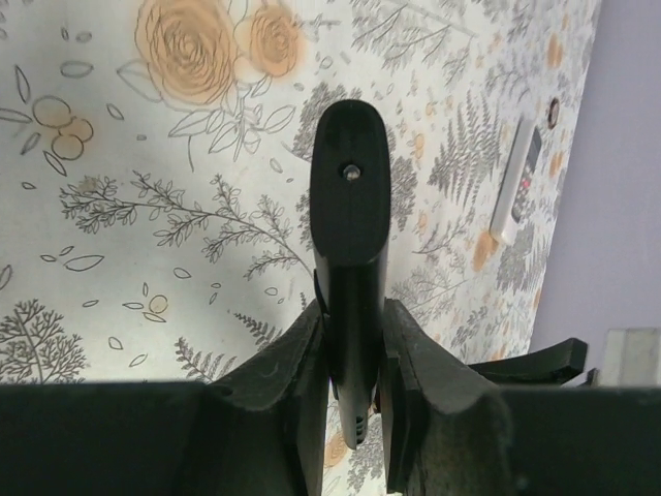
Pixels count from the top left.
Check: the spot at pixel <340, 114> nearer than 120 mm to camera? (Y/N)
Y.
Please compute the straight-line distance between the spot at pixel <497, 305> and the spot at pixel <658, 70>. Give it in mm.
479 mm.
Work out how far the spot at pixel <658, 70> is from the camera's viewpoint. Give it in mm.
656 mm.
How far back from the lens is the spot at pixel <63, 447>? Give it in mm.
32 mm.
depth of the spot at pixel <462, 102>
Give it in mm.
341 mm.
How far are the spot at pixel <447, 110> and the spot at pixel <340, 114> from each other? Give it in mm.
266 mm.
